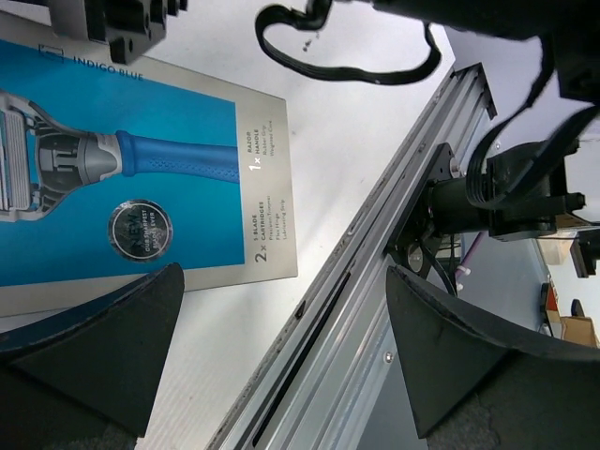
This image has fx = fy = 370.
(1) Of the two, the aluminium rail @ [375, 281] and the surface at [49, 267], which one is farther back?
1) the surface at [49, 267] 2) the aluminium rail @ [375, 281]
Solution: 2
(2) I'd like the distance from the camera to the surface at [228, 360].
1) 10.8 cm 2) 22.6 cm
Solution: 2
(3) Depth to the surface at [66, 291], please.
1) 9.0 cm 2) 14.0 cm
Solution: 2
